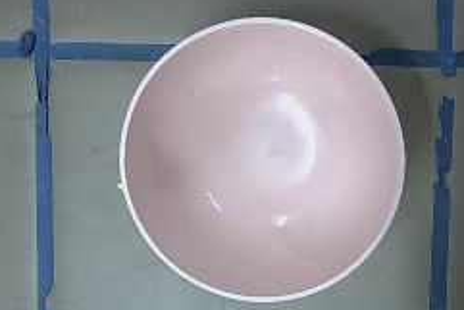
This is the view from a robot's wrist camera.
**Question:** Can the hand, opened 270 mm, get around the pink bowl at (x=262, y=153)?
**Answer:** Yep.

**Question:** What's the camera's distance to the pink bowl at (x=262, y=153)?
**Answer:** Somewhere near 20.4 in.

